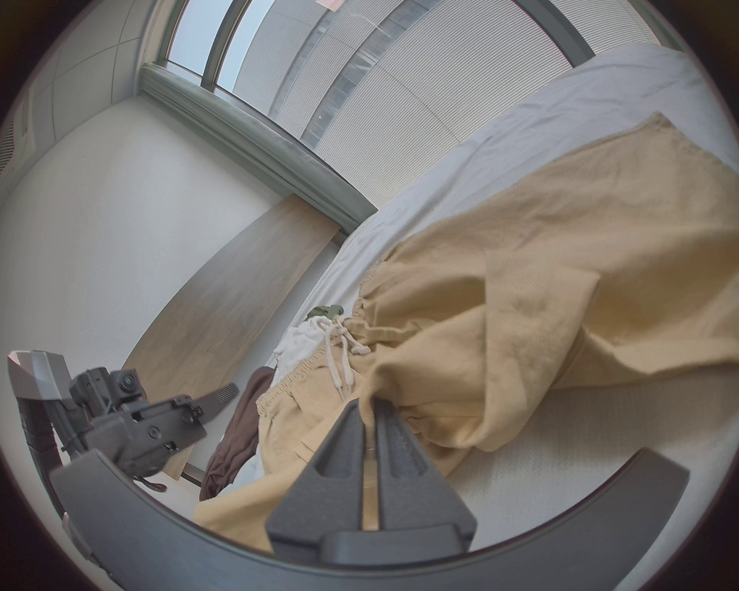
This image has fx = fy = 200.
direct distance the surface at <478, 215>–the surface at <346, 127>: 114 cm
camera distance difference the surface at <351, 154> vs the surface at <429, 304>: 85 cm
deeper of the surface at <358, 318> and the surface at <292, 269>: the surface at <292, 269>
estimated depth of the surface at <277, 240>: 99 cm
the surface at <478, 215> z-depth: 19 cm
depth to the surface at <346, 127>: 90 cm
range the surface at <429, 304> to the surface at <358, 318>: 14 cm
range the surface at <351, 154> to the surface at <292, 269>: 74 cm
